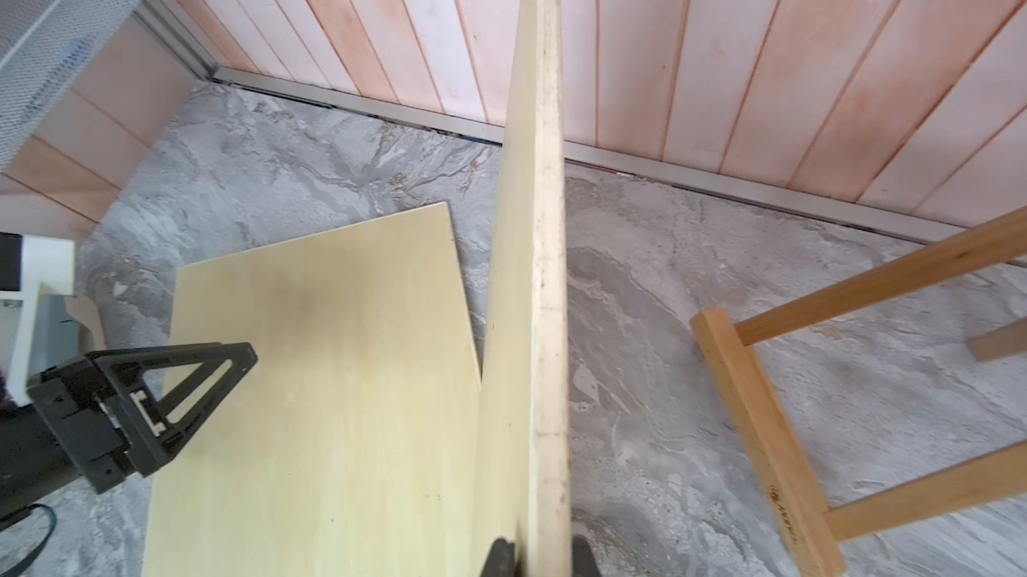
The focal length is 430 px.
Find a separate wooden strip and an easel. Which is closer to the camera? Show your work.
Separate wooden strip: pixel (767, 434), depth ~ 32.2 cm
Easel: pixel (944, 490), depth ~ 23.2 cm
Comparison: 23.2 < 32.2
Closer: easel
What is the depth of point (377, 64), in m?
0.54
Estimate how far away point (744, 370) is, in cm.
34.0
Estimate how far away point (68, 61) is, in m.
0.47
